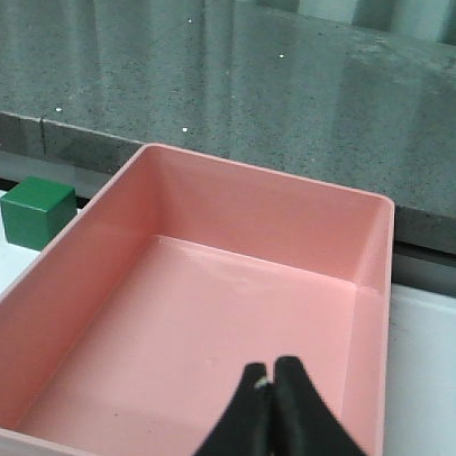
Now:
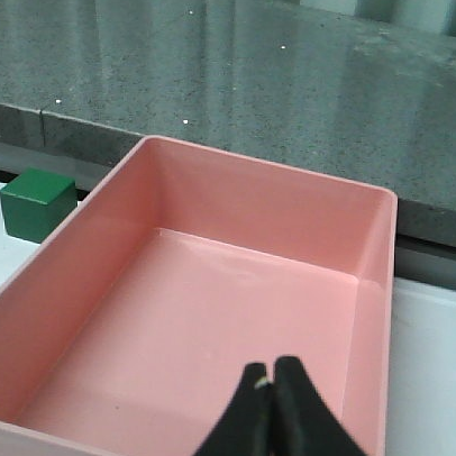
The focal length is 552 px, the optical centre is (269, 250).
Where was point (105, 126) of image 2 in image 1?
[104, 134]
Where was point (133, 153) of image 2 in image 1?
[132, 161]
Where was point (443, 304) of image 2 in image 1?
[441, 311]
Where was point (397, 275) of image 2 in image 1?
[395, 282]
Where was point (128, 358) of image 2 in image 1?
[127, 365]
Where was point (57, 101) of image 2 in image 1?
[58, 110]
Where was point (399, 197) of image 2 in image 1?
[396, 204]
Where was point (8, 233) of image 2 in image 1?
[8, 240]
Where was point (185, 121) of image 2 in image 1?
[185, 129]
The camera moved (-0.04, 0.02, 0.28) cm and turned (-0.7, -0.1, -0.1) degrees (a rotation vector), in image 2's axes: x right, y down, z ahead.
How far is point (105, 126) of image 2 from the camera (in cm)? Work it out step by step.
Same point in image 1: (104, 134)
Lens distortion: small
Corrected for the turn = (104, 134) rotated by (0.7, 0.1, 0.1) degrees = (105, 127)
Disparity in y = 127 - 126 = 1 px, too small to triangulate
Depth ≈ 52.8 cm
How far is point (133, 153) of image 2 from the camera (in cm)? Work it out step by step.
Same point in image 1: (132, 161)
Lens distortion: small
Corrected for the turn = (132, 161) rotated by (0.7, 0.1, 0.1) degrees = (133, 154)
Disparity in y = 154 - 153 = 1 px, too small to triangulate
Depth ≈ 47.8 cm
